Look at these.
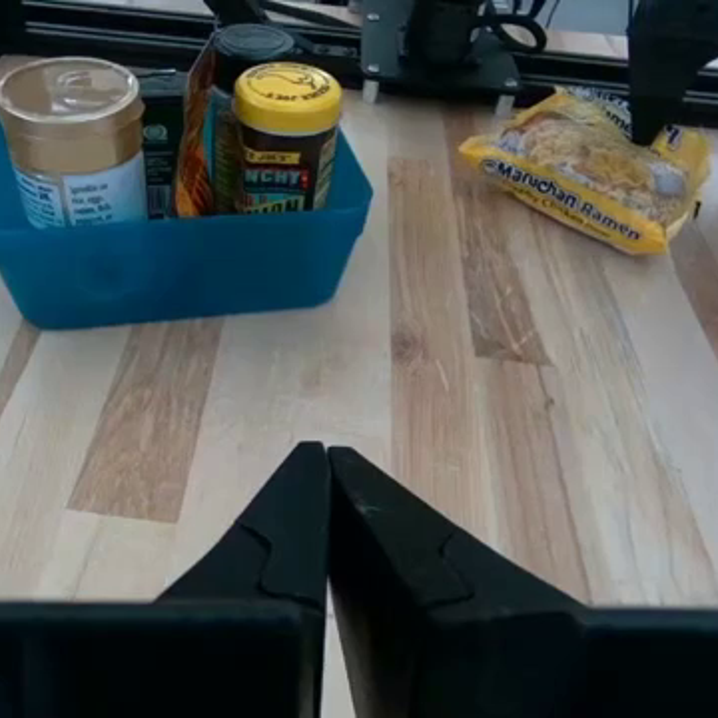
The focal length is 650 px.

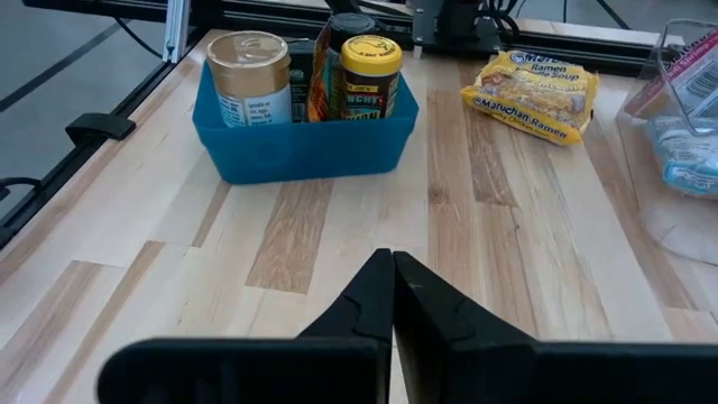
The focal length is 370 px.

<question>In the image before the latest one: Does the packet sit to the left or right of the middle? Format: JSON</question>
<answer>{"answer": "right"}</answer>
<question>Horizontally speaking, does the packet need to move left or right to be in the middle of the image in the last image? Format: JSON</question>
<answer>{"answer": "left"}</answer>
